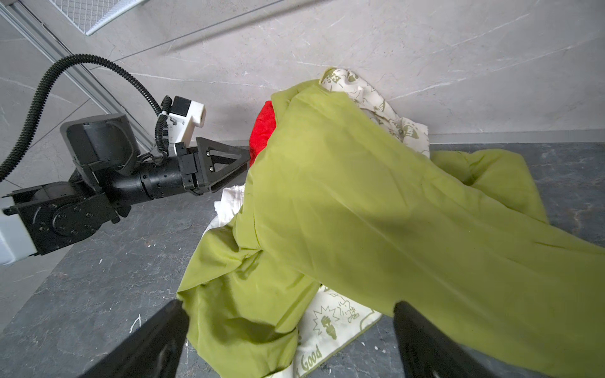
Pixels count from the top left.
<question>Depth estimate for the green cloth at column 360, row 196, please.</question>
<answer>21.0 cm</answer>
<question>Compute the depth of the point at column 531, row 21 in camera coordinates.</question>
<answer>23.9 cm</answer>
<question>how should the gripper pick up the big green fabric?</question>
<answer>pinch a loose fold and lift slowly</answer>
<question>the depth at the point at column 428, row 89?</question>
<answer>32.7 cm</answer>
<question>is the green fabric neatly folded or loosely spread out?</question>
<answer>it's loosely spread out and rumpled.</answer>
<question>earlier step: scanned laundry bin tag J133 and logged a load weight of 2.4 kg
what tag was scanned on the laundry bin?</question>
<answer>the laundry bin tag was J133.</answer>
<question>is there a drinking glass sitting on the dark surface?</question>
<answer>no, there isn't one</answer>
